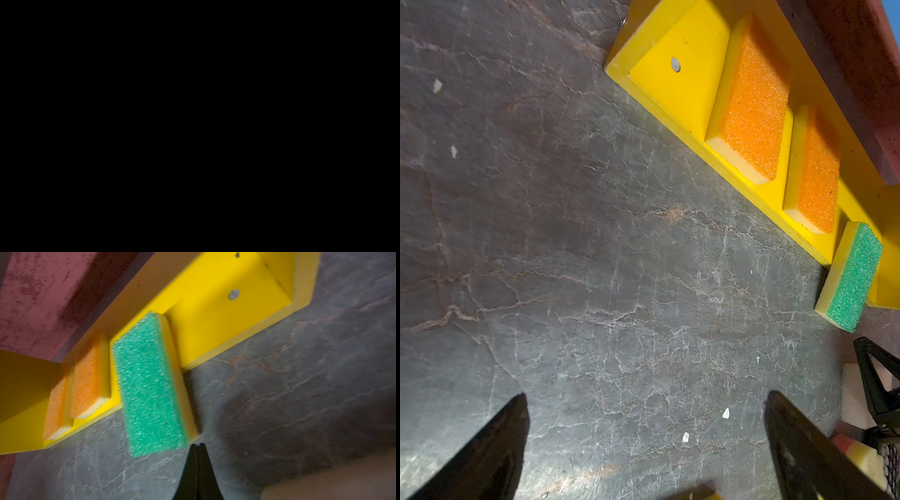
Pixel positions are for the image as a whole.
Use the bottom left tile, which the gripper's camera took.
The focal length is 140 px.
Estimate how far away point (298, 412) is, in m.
0.089
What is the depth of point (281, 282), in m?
0.100
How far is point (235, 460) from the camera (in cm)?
10.2
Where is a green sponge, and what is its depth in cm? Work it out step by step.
Position in the image: (149, 385)
Edges: (140, 320), (165, 450)
Size in the image = sqrt((165 - 140)^2 + (450 - 320)^2) = 132 px
Physical size ≈ 11.4 cm
Depth = focal length * physical size / size in the image = 140 * 11.4 / 132 = 12.1 cm
